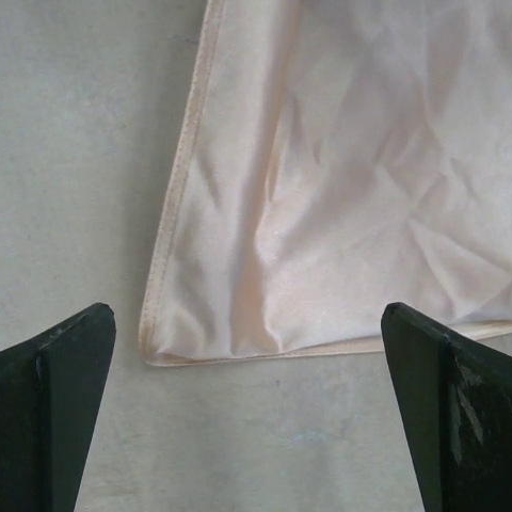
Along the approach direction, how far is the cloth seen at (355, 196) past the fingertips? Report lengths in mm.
108 mm
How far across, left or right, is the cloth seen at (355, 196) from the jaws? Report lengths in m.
0.059 m to the right
